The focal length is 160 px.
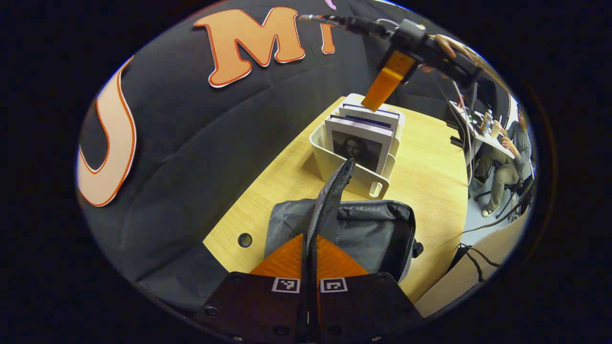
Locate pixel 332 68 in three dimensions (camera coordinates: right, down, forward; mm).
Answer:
(143, -621, 597)

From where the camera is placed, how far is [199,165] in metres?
0.332

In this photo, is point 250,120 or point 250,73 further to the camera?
point 250,120

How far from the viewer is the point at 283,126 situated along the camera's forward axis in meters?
0.574

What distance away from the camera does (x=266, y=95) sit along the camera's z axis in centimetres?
40.5

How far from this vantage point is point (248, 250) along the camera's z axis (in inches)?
16.24

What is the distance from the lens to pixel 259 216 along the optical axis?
491mm

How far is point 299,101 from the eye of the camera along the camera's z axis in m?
0.558

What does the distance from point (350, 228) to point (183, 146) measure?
1.607ft

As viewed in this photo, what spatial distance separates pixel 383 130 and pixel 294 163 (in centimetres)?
39.3

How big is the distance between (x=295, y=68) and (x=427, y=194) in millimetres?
686

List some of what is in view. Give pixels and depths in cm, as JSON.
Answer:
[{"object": "bag", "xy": [378, 229], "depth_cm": 36.4}]

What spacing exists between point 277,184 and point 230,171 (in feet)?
0.613

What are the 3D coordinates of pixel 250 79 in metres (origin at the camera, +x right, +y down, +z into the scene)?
(-0.147, -0.293, 0.319)

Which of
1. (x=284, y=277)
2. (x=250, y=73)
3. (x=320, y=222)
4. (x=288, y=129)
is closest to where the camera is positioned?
(x=284, y=277)

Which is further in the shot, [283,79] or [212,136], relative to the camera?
[283,79]

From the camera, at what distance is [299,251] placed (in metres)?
0.106

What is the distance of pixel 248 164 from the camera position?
51.0 centimetres
